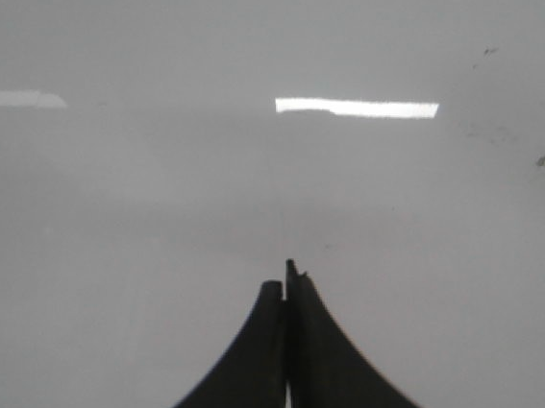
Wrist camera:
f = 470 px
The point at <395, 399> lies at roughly 7 centimeters from the camera.
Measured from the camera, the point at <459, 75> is 32 centimeters away.
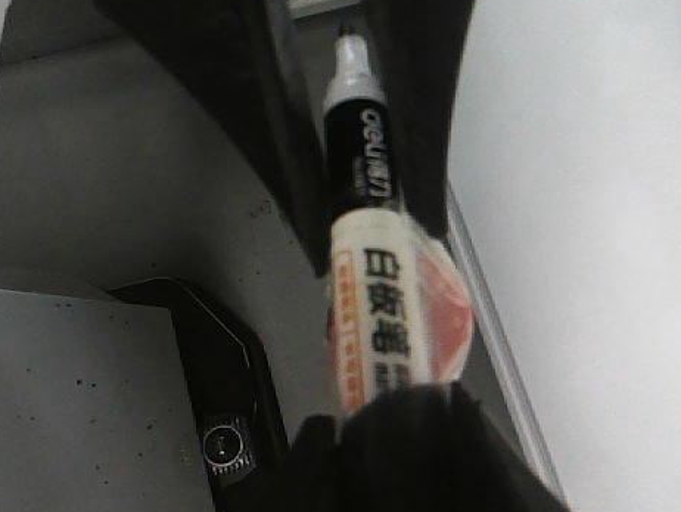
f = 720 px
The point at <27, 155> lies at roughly 120 centimeters from the camera.
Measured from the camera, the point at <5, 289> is 64 centimeters away.
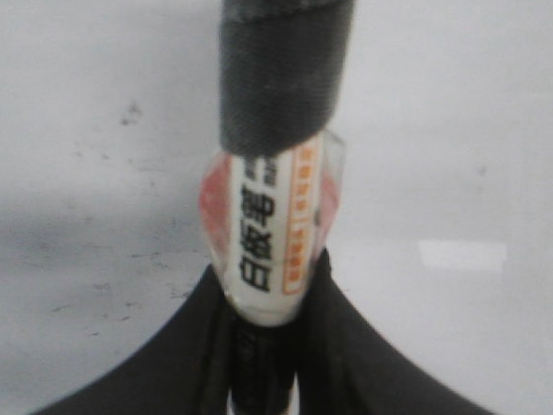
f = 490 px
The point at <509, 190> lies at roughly 15 centimeters from the camera.
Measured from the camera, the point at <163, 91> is 13 centimeters away.
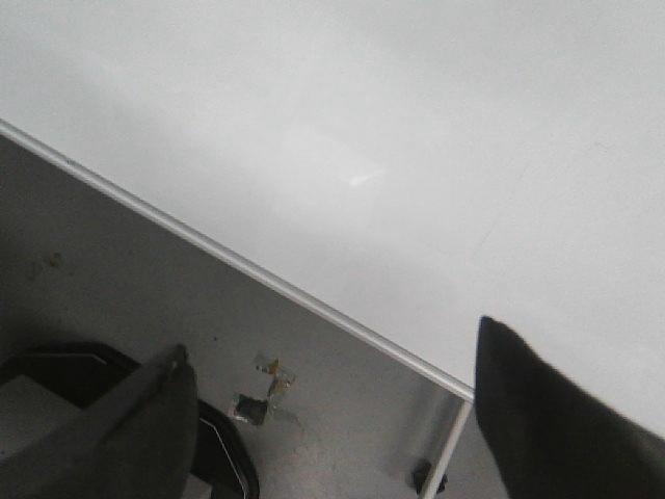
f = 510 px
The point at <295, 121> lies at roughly 37 centimeters from the camera.
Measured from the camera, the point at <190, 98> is 39 centimeters away.
